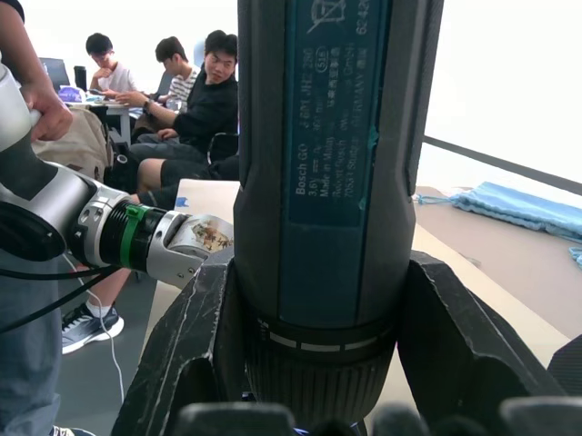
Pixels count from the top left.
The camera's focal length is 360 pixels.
Prompt: What's the z-distance of the point at (363, 331) from the camera? In millimetres, please. No need to be exact. Tell me briefly.
Response: 73 mm or so.

Prompt: What's the z-distance of the point at (242, 38) from the camera? In millimetres, please. No need to be exact. Tell me briefly.
Response: 62 mm or so.

Prompt: What's the z-distance of the point at (281, 159) from the camera? In millimetres, please. No need to be exact. Tell me briefly.
Response: 62 mm or so.

Prompt: What's the z-distance of the point at (320, 244) from the camera? In millimetres, please. No need to be exact. Tell me briefly.
Response: 65 mm or so.

Prompt: What's the z-distance of the point at (111, 234) from the camera? In millimetres, please. No need to be exact. Tell me briefly.
Response: 276 mm or so.

Prompt: What's the z-distance of the point at (249, 208) from the camera? In millimetres, please. No need to be exact. Tell me briefly.
Response: 67 mm or so.

Prompt: what is distance of the point at (419, 386) to the camera
In millimetres, please. No need to be exact. Tell me briefly.
Response: About 74 mm.

Prompt: what is distance between the point at (363, 331) and the point at (242, 38)
In millimetres, please. No need to be exact. Tell me briefly.
Response: Somewhere around 60 mm.

